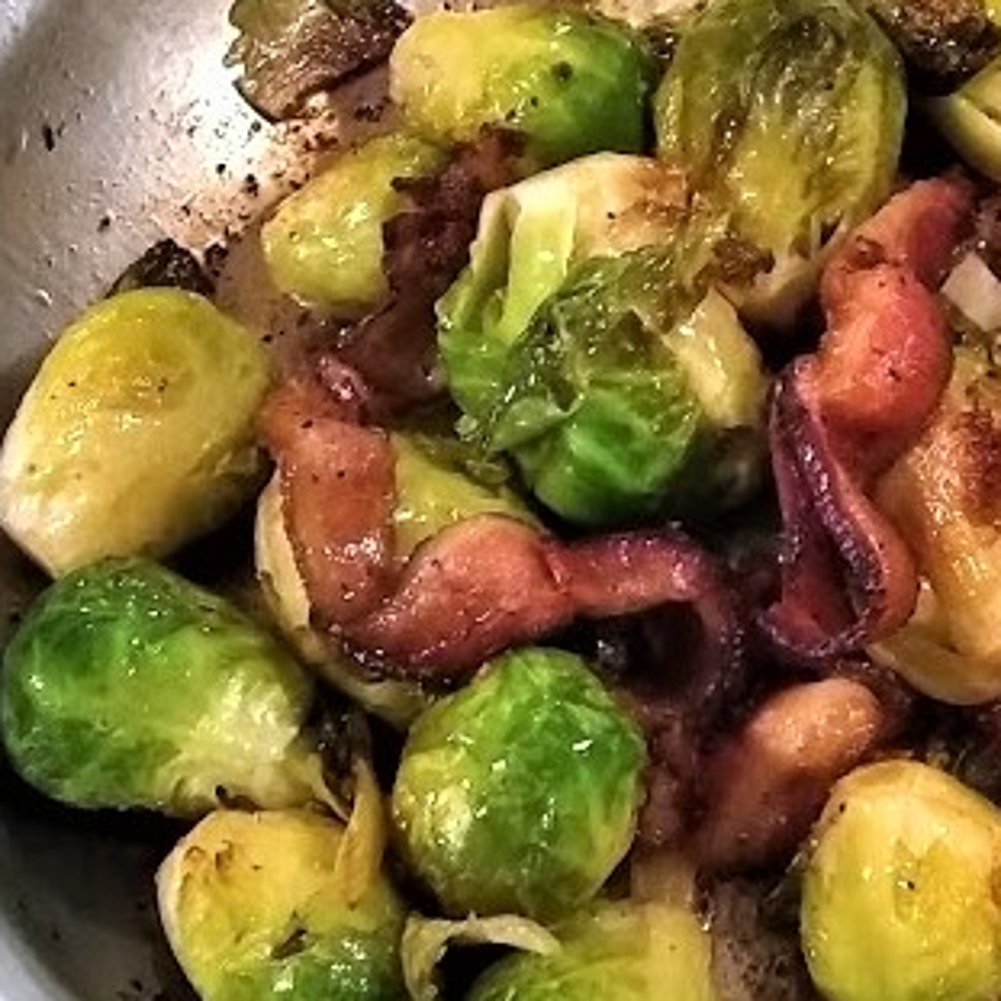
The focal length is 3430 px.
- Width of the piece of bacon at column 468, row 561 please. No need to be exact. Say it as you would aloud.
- Two centimetres
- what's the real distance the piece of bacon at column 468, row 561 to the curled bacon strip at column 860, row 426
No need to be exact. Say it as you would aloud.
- Five centimetres
